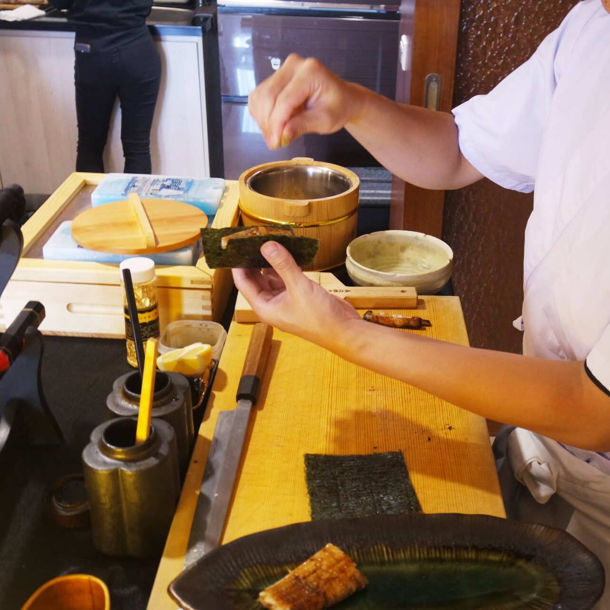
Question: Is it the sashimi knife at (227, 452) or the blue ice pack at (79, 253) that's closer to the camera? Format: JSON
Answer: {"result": "sashimi knife"}

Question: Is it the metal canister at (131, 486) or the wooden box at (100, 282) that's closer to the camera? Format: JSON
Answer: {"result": "metal canister"}

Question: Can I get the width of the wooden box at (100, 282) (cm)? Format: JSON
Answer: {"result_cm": 33.7}

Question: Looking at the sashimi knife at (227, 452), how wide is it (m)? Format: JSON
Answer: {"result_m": 0.039}

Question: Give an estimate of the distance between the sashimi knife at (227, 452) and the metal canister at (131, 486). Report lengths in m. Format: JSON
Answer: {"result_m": 0.170}

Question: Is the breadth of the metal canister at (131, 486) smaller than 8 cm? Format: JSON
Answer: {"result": false}

